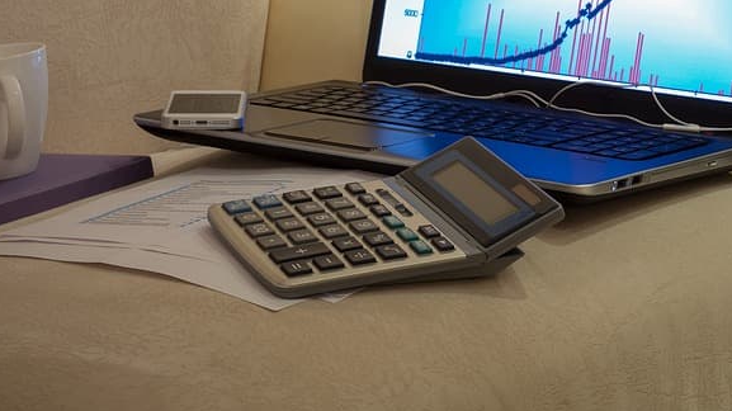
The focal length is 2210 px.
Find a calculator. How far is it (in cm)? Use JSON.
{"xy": [388, 225], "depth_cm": 140.1}
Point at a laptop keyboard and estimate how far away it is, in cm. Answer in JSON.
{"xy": [481, 121], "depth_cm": 166.9}
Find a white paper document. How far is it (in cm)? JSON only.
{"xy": [166, 226], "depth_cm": 143.6}
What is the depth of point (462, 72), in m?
1.790
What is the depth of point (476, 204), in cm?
141.6
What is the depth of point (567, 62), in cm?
174.0
